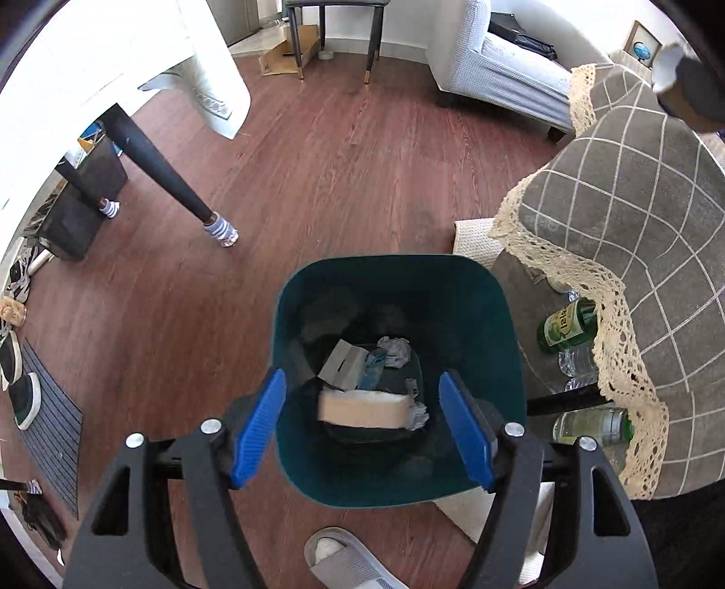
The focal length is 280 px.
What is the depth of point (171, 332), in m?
0.496
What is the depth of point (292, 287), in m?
0.248
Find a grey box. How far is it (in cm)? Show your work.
Location: (342, 367)
Opposite edges: (326, 359), (361, 373)
Size in pixels = sqrt((361 - 326)**2 + (373 - 359)**2) = 38 px
Real size ~ 6.4 cm
Depth = focal length * real size / size in pixels = 280 * 6.4 / 38 = 47.2 cm
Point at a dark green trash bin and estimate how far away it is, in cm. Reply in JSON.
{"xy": [476, 290], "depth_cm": 28.3}
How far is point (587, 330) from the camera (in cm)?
28.3
